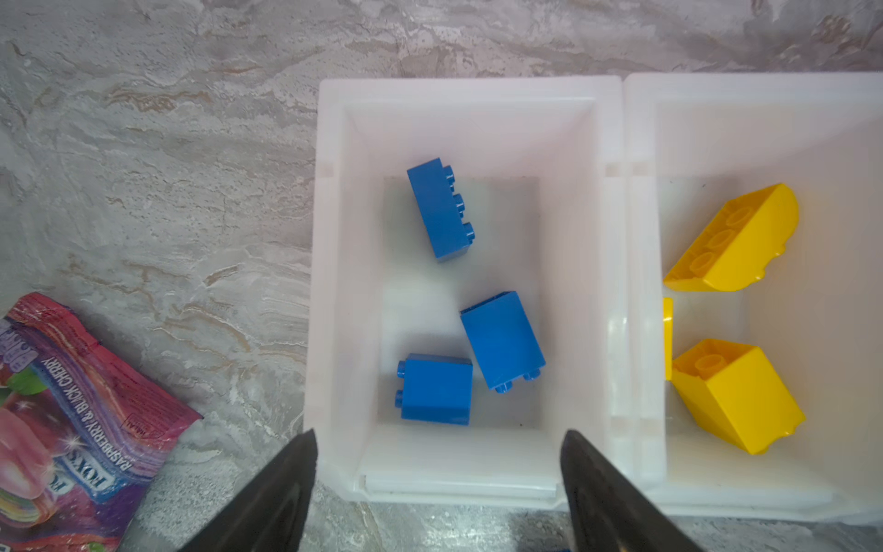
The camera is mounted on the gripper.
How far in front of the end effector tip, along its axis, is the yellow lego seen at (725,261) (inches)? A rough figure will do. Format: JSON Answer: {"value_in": 3}
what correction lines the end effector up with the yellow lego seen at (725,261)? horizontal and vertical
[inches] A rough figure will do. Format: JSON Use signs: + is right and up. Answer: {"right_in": 6, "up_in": 1}
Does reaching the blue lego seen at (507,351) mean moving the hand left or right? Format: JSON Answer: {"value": "right"}
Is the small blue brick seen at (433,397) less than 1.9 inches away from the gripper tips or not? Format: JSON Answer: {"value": false}
